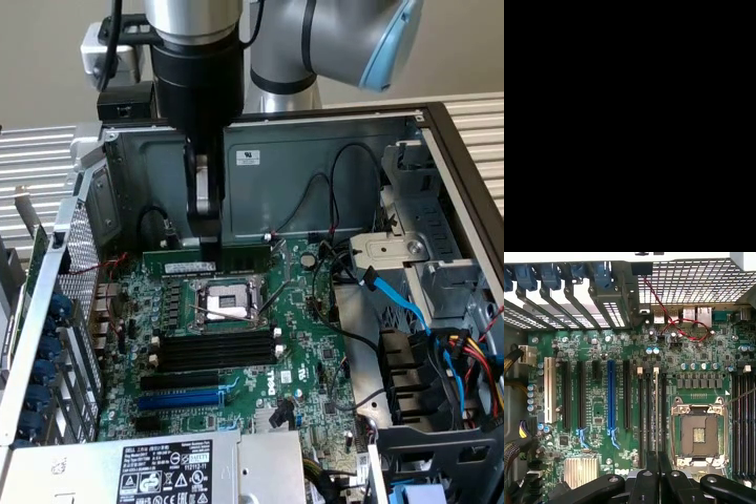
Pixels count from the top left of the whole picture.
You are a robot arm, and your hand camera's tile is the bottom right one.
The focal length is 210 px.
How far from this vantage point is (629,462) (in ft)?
0.913

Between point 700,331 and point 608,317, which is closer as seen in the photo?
point 608,317

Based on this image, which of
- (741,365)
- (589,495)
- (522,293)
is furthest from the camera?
(741,365)

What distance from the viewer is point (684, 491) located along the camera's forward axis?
0.258 feet

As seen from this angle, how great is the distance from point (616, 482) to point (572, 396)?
21.0 centimetres

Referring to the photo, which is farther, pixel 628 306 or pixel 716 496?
pixel 628 306

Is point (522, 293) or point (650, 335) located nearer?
point (522, 293)

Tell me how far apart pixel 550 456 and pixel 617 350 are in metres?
0.172

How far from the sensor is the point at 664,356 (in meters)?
0.277

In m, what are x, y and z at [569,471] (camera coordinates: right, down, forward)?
(-0.080, 0.125, 0.278)

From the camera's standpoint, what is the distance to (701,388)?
27.1 cm

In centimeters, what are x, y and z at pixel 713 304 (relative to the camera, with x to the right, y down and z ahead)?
(9.8, -8.7, 23.8)

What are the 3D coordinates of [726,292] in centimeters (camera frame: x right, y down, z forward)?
(10.0, -8.8, 20.8)

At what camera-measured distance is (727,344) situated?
10.66 inches

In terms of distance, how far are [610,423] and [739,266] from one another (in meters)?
0.218

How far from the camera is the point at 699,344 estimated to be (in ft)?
0.861

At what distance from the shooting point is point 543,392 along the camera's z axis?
0.289 m

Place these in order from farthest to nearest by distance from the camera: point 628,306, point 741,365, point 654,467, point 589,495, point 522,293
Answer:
point 741,365 > point 628,306 > point 522,293 > point 654,467 > point 589,495

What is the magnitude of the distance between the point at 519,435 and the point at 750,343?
12.99 inches

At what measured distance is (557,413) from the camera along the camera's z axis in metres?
0.286

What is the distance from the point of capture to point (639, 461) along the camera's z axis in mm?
275

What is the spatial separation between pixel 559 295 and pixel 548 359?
0.115 metres

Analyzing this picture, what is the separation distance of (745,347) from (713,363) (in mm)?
46
